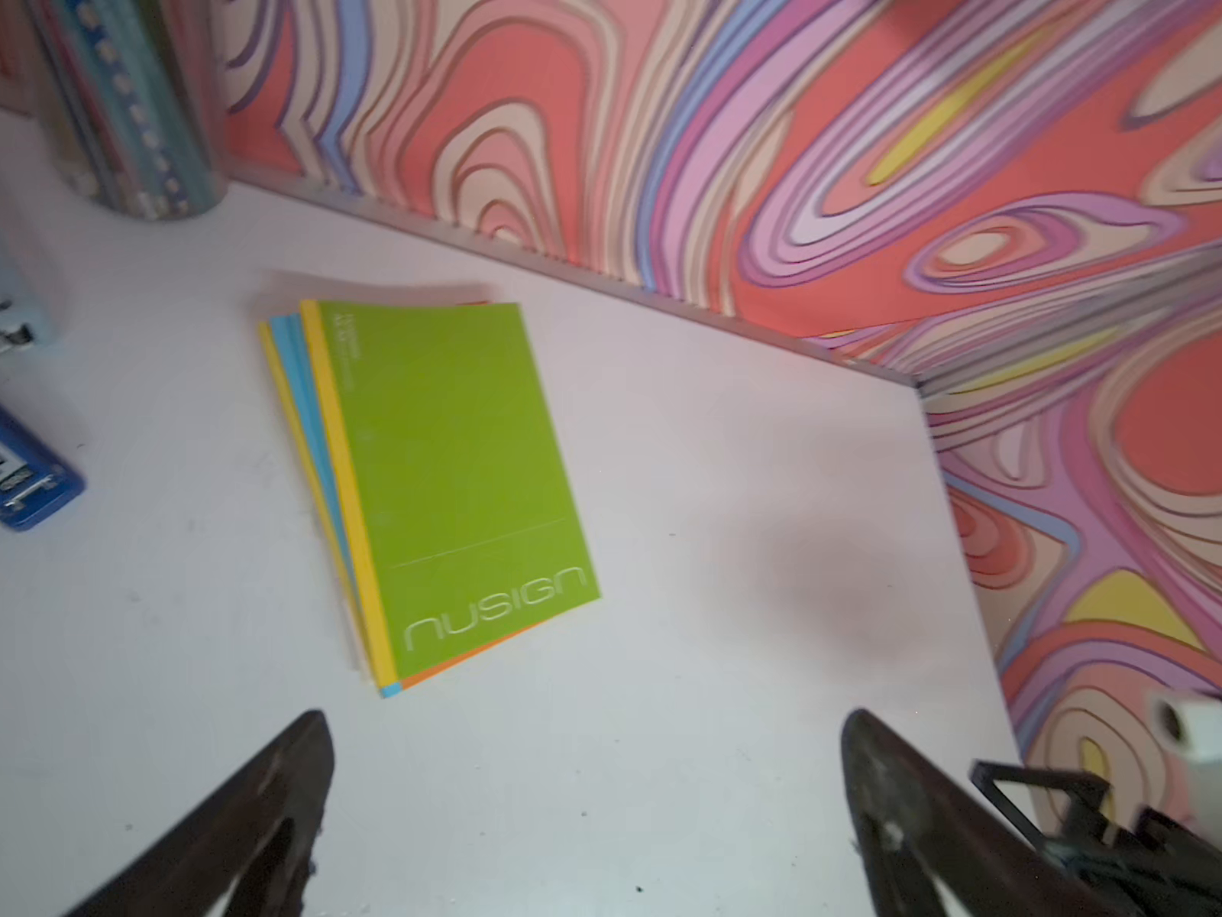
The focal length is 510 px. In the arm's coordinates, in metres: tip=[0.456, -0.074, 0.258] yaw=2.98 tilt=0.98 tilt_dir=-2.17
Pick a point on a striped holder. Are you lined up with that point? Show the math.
Striped holder: pixel (138, 104)
Going straight down, the gripper lands at: (350, 697)
Gap right in the image ≈ -0.150 m
Gap up in the image ≈ 0.257 m
Image right, in the arm's axes = (cos(yaw), sin(yaw)) = (cos(2.98), sin(2.98)) = (-0.987, 0.161)
Image up, in the arm's axes = (-sin(yaw), cos(yaw)) = (-0.161, -0.987)
Move = gap right × image right + gap up × image up = -0.150 × (-0.987, 0.161) + 0.257 × (-0.161, -0.987) = (0.107, -0.278) m
Target = tip + move = (0.456, -0.074) + (0.107, -0.278) = (0.563, -0.352) m
Distance to move = √(0.107² + (-0.278)²) = 0.298 m
Lined up (within 0.02 m)? 0.298 ≥ 0.02, so no
